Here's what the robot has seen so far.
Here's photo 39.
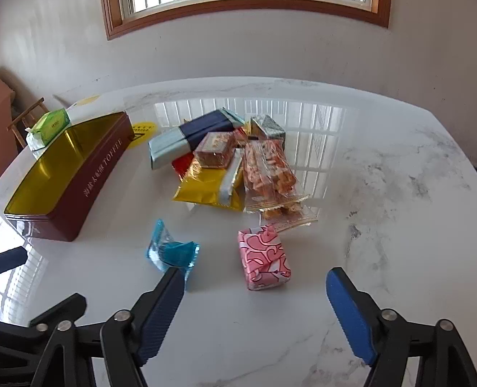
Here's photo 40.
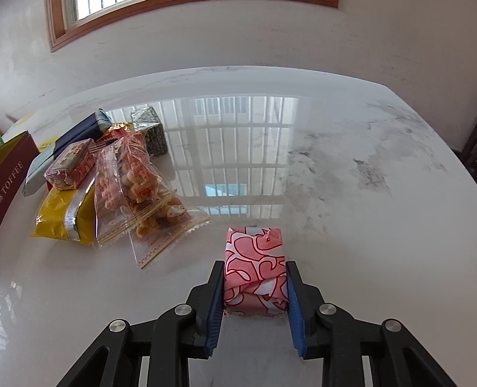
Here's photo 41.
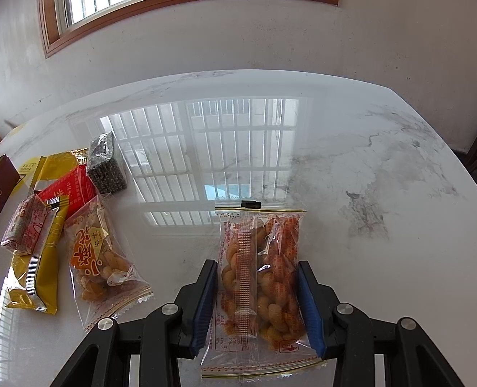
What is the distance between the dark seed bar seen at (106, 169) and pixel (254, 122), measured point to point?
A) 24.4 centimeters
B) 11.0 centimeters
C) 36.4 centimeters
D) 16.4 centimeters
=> D) 16.4 centimeters
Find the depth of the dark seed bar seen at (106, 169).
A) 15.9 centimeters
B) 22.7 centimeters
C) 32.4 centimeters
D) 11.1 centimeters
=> A) 15.9 centimeters
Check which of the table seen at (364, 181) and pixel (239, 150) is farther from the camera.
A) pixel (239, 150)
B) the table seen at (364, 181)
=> A) pixel (239, 150)
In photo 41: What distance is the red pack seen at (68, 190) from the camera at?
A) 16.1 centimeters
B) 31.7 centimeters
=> A) 16.1 centimeters
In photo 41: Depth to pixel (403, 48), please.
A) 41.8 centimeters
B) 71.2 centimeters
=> B) 71.2 centimeters
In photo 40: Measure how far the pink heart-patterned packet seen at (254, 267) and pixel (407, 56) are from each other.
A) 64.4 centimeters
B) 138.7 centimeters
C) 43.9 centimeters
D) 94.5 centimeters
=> B) 138.7 centimeters
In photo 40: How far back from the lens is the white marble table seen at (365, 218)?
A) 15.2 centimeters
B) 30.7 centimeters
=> A) 15.2 centimeters
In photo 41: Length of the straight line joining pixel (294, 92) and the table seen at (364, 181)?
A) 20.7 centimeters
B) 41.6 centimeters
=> A) 20.7 centimeters
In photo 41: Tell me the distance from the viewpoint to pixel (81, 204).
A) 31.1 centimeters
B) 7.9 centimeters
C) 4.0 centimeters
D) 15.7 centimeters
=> D) 15.7 centimeters
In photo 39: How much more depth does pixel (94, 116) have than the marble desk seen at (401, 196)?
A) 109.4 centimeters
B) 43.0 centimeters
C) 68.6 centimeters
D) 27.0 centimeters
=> D) 27.0 centimeters
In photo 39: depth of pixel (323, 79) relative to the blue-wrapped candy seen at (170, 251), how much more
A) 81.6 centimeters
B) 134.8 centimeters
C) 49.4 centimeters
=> A) 81.6 centimeters
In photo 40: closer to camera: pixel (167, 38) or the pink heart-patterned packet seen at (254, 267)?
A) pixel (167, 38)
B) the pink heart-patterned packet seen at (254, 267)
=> B) the pink heart-patterned packet seen at (254, 267)
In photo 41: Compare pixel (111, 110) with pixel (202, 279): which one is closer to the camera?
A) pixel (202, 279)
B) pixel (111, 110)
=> A) pixel (202, 279)
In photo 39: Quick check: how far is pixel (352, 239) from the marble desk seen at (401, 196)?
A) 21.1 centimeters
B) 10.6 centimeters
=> B) 10.6 centimeters
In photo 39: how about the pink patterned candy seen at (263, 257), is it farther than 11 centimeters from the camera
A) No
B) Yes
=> B) Yes
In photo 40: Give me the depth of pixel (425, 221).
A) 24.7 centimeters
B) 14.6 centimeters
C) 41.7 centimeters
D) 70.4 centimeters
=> B) 14.6 centimeters
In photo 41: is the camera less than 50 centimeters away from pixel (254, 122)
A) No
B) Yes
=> B) Yes
